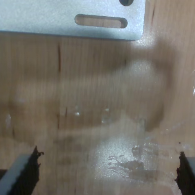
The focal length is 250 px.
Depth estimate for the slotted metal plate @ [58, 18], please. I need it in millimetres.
142 mm.

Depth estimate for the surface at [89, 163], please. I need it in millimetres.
166 mm.

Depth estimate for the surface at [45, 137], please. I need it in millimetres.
159 mm.

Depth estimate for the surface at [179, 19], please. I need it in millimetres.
157 mm.

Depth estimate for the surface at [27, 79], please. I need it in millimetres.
150 mm.

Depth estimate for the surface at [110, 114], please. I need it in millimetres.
161 mm.

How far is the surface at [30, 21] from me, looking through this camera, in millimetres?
139 mm.

